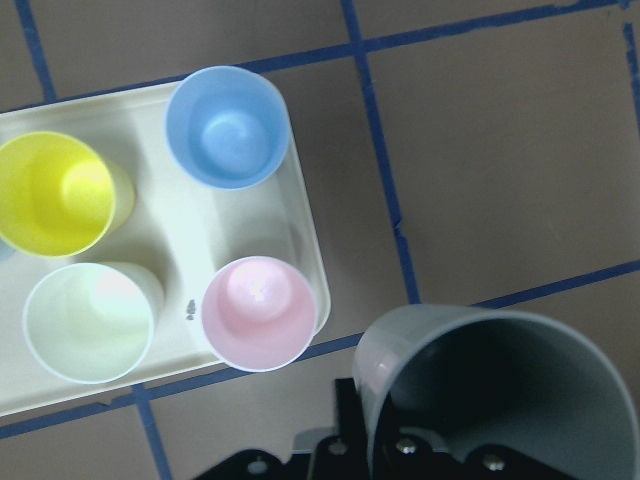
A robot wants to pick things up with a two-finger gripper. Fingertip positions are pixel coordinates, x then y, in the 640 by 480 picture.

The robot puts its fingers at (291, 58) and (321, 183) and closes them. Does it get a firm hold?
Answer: No

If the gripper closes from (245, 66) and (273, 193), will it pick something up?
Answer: Yes

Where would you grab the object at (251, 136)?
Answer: [[162, 134], [288, 104]]

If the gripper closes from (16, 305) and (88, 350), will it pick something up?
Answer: No

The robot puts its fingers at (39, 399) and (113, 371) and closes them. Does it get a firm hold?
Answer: No

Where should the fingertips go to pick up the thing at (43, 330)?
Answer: [[21, 349], [93, 319]]

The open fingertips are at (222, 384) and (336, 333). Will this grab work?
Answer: No

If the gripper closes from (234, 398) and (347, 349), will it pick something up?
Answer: No

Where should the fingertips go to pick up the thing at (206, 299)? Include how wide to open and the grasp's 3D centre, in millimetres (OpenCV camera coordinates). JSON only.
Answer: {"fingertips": [[207, 349], [325, 307]], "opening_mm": 90, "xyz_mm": [-40, 62, 337]}

